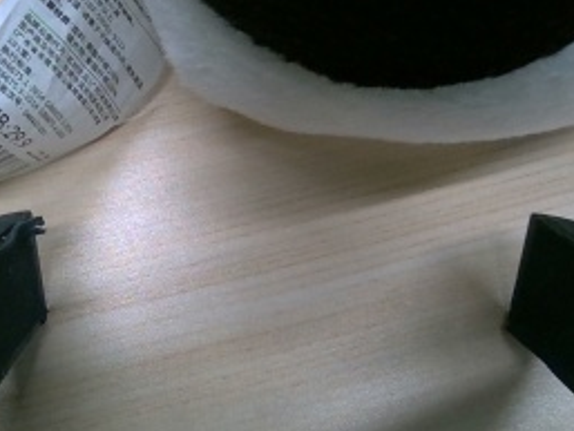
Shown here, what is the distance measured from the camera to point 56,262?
0.099m

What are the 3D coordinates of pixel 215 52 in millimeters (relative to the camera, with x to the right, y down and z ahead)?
(-11, -24, 71)

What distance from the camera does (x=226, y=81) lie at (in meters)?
0.076

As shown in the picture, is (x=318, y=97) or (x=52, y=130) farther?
(x=52, y=130)

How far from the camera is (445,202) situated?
11.5 centimetres

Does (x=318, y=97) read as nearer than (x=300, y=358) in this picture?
Yes

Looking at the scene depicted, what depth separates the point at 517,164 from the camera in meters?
0.121

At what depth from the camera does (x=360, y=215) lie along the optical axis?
0.364 ft

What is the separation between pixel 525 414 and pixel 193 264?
70 millimetres

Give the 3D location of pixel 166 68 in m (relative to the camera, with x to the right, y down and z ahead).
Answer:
(-0.030, -0.037, 0.117)

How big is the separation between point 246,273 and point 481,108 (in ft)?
0.183

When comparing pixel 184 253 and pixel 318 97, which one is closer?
pixel 318 97

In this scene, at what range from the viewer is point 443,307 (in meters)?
0.104

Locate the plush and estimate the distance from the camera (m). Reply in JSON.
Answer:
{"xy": [452, 41], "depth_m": 0.054}

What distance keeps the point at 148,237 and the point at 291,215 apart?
0.032 metres

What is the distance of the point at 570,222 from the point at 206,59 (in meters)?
0.065

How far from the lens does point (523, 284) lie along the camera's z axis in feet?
0.289

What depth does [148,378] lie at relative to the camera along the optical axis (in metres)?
0.092
